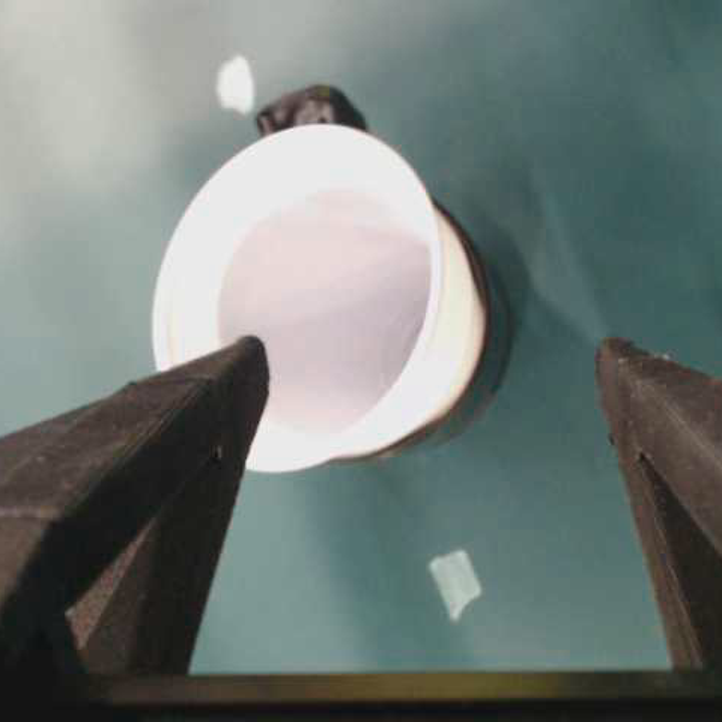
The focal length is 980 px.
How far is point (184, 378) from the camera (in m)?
0.125
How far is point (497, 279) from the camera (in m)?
0.303
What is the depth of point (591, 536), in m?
0.297
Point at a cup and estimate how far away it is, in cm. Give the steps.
Position in the image: (322, 294)
Endpoints: (207, 182), (430, 428)
Size in the image = √((430 − 207)² + (428 − 182)²) = 332 px
True size ≈ 8.2 cm
Depth = focal length × true size / size in the image = 980 × 8.2 / 332 = 24.2 cm
